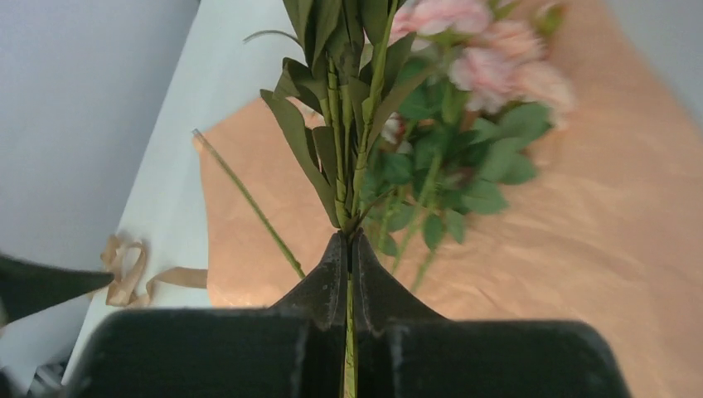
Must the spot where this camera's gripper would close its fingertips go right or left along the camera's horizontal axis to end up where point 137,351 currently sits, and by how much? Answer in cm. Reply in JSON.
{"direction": "left", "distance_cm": 1.7}

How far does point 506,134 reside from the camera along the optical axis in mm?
314

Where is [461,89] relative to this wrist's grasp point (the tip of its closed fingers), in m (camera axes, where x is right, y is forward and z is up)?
(0.096, 0.165, 0.114)

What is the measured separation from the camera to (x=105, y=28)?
0.556m

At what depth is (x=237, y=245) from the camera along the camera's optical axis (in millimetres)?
474

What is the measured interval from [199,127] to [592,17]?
1.712 feet

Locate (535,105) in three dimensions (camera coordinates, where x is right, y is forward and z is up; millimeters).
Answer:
(157, 308, 81)

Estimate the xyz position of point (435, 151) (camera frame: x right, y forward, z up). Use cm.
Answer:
(8.0, 35.2, 4.7)

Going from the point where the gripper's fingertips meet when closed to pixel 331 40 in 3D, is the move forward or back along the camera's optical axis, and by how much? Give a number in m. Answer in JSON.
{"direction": "back", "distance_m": 0.026}

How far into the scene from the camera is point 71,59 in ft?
1.734

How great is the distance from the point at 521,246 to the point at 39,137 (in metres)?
0.660

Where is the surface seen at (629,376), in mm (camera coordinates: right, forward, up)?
(222, 285, -143)

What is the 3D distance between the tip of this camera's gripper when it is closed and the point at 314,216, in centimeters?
29.0

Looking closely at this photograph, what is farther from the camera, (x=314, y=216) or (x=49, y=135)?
(x=49, y=135)

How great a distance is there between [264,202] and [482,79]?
11.81 inches

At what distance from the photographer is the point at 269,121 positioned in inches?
19.44

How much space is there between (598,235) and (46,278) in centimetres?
45.6

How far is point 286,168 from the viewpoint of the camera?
467 millimetres

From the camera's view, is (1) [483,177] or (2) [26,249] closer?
(1) [483,177]

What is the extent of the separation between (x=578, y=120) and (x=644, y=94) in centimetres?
5.6

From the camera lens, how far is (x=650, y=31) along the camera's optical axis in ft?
1.074

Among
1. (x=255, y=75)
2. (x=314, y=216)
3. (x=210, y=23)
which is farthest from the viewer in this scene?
(x=210, y=23)

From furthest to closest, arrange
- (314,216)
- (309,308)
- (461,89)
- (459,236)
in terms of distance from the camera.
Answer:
(314,216) → (459,236) → (461,89) → (309,308)

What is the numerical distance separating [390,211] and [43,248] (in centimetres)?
55.8

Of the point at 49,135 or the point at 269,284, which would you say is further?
the point at 49,135

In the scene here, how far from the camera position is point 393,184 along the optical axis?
0.388 meters

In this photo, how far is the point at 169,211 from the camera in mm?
541
